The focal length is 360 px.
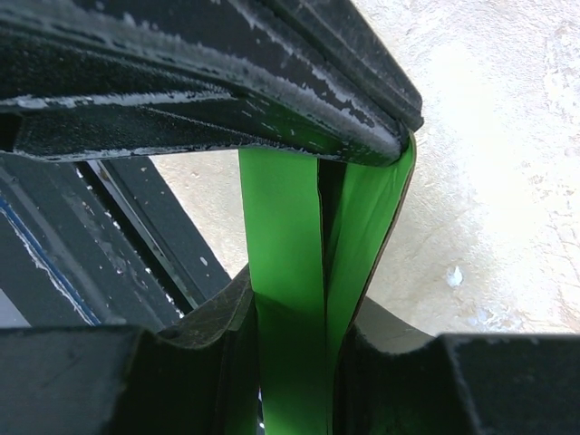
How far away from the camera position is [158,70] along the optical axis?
0.048 m

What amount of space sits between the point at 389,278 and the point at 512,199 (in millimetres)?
67

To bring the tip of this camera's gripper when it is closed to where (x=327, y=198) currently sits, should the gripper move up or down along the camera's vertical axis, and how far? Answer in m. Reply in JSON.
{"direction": "up", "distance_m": 0.024}

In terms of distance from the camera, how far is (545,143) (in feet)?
0.477

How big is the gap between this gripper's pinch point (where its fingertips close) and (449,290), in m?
0.083

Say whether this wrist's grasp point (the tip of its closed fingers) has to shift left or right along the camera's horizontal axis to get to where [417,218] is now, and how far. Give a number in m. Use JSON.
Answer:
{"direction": "right", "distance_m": 0.058}

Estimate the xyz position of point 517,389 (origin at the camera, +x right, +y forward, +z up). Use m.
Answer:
(0.019, 0.030, -0.014)

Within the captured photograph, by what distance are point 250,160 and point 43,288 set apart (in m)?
0.217

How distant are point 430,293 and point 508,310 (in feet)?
0.125

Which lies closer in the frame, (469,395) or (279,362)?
(469,395)

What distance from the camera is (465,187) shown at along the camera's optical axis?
15.8 centimetres

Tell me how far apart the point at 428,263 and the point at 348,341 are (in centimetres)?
11.7

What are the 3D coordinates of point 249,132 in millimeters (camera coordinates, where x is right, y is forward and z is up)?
(-9, 69, 18)

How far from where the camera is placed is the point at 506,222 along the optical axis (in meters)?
0.159

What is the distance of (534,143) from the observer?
14.6 centimetres

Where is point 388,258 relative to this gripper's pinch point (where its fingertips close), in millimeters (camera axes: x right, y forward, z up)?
(47, 29, 0)

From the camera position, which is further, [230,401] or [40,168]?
[40,168]

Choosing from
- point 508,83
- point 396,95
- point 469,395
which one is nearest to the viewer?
point 469,395

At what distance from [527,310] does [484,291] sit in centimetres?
2.2

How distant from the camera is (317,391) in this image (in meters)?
0.101

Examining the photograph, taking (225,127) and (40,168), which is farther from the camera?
(40,168)

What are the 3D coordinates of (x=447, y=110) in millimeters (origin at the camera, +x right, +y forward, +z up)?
(63, 149, 48)

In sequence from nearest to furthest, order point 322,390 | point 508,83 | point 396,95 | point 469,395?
point 469,395, point 396,95, point 322,390, point 508,83

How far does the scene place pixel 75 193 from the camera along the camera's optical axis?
0.203 m

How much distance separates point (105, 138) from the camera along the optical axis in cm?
7.3

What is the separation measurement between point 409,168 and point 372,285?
4.84 inches

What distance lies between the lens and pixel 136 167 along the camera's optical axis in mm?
198
